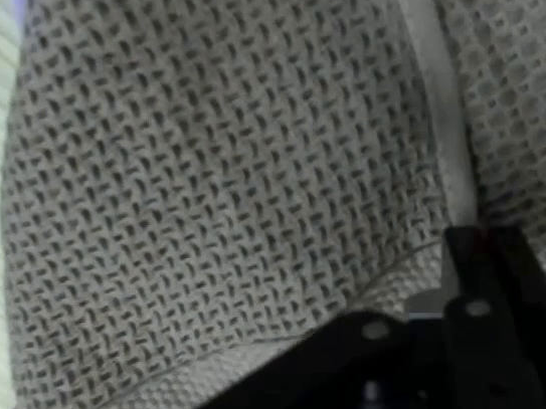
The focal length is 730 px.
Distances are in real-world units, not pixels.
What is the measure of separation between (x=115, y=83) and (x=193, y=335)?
0.227 ft

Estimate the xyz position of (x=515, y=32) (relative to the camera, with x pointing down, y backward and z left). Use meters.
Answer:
(-0.038, -0.157, -0.053)

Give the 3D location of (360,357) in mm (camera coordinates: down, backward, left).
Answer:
(23, -112, -13)

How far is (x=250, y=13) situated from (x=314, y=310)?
2.97 inches

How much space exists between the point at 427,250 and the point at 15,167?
0.101m

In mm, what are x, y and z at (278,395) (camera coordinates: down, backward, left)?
(27, -105, -1)

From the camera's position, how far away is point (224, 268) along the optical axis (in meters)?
0.186

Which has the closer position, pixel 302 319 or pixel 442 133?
pixel 442 133

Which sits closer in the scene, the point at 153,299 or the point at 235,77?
the point at 235,77

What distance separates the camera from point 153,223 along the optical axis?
0.182m

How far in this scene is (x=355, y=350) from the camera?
114mm

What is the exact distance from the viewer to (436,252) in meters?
0.178

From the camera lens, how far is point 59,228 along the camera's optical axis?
0.185 meters

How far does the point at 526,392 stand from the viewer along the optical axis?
0.304 ft

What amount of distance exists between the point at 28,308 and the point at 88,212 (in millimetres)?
34

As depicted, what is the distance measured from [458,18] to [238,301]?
8.8 centimetres

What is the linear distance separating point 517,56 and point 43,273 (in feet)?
0.415

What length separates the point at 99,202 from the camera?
180 millimetres

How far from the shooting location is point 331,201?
0.176 meters

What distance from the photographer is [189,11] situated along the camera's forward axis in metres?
0.162
